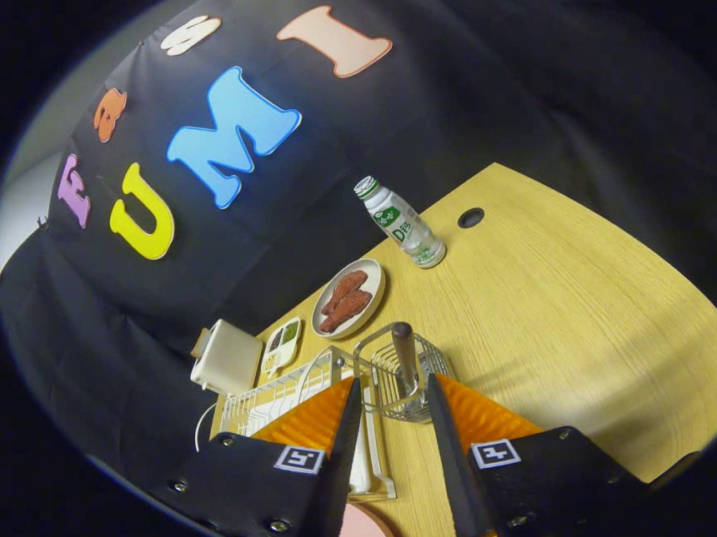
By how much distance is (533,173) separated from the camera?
0.564m

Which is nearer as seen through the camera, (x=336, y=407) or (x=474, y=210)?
(x=336, y=407)

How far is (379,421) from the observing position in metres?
0.282

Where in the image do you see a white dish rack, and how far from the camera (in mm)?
(269, 398), 516 mm

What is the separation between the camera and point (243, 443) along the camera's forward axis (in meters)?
0.071

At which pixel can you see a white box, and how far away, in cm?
[226,357], 62.2 cm

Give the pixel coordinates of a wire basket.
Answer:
(427, 359)

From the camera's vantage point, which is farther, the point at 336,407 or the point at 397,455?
the point at 397,455

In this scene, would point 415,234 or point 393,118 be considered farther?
point 393,118

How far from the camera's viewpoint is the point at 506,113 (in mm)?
489

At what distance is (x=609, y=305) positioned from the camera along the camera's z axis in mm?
166

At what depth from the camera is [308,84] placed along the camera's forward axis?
19.13 inches

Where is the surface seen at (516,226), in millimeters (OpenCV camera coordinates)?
(230, -74, 349)

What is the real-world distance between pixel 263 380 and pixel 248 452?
0.630m

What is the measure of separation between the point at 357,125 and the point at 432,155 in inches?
7.58

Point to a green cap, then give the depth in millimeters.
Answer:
(366,187), 366 millimeters

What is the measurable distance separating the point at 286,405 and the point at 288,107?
72.5cm

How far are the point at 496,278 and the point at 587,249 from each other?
0.408ft

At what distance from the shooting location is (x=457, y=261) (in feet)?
1.315

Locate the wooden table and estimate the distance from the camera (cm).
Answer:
(561, 319), 20.2 cm

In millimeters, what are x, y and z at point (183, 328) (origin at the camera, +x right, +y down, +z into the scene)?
(-727, 271, 927)

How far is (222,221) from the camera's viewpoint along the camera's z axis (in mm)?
692
